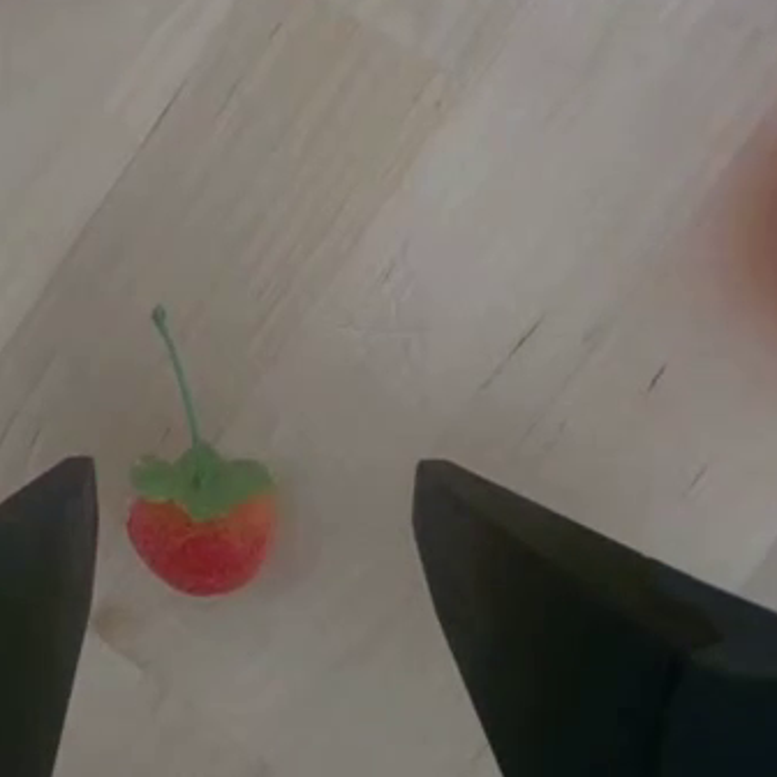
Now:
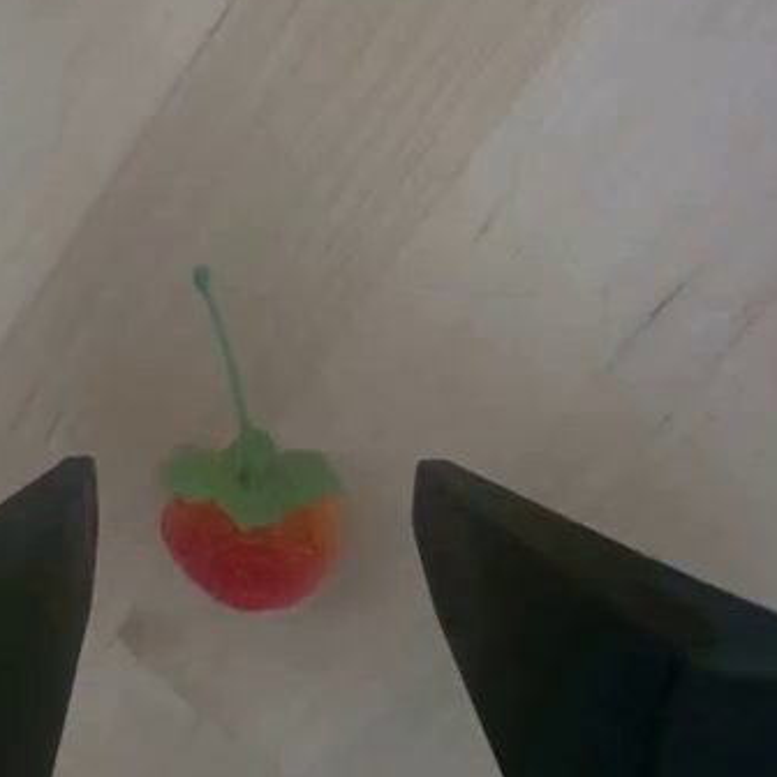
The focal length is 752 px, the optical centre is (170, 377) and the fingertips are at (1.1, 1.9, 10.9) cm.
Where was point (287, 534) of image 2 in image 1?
[233, 527]
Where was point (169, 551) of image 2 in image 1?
[134, 545]
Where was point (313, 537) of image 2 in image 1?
[254, 529]
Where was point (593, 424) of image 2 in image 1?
[475, 432]
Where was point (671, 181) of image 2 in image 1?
[526, 243]
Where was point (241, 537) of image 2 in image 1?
[194, 531]
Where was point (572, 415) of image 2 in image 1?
[458, 424]
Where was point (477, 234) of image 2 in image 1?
[379, 283]
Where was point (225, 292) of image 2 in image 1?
[177, 327]
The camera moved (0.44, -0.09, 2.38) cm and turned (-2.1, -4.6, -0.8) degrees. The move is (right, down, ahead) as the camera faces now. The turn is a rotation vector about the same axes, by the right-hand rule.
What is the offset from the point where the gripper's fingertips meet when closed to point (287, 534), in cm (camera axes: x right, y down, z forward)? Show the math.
Match in image 1: (233, 527)
Lens distortion: small
Corrected for the turn = (233, 527) rotated by (2.1, 4.6, 0.8) degrees = (292, 501)
Shift in y = 501 − 534 = -33 px
Pixels from centre = 501 − 377 = 124 px
Depth = (focal length × move down − pixels from centre × move ahead) / shift = (752 × (-0.09) − 124 × 2.38) / (-33) = (-67.68 − 295.12) / (-33) = -362.8 / (-33) = 11.0 cm
Right of the camera = (x − centre x) × depth / focal length = (287 − 170) × 11.0 / 752 = 1.7 cm
Down from the camera = (y − centre y) × depth / focal length = (534 − 377) × 11.0 / 752 = 2.3 cm
Offset = (right, down, depth) − fingertips = (1.7, 2.3, 11.0) − (1.1, 1.9, 10.9) = (0.6, 0.4, 0.1) cm
Would the fingertips close on that exact spot? yes
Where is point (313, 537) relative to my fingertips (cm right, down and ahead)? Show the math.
Match in image 1: (254, 529)
Lens distortion: small
Corrected for the turn = (254, 529) rotated by (2.1, 4.6, 0.8) degrees = (313, 504)
Shift in y = 504 − 537 = -33 px
Pixels from centre = 504 − 377 = 127 px
Depth = (focal length × move down − pixels from centre × move ahead) / shift = (752 × (-0.09) − 127 × 2.38) / (-33) = (-67.68 − 302.26) / (-33) = -369.94 / (-33) = 11.2 cm
Right of the camera = (x − centre x) × depth / focal length = (313 − 170) × 11.2 / 752 = 2.1 cm
Down from the camera = (y − centre y) × depth / focal length = (537 − 377) × 11.2 / 752 = 2.4 cm
Offset = (right, down, depth) − fingertips = (2.1, 2.4, 11.2) − (1.1, 1.9, 10.9) = (1.0, 0.5, 0.3) cm
Would the fingertips close on that exact spot? yes
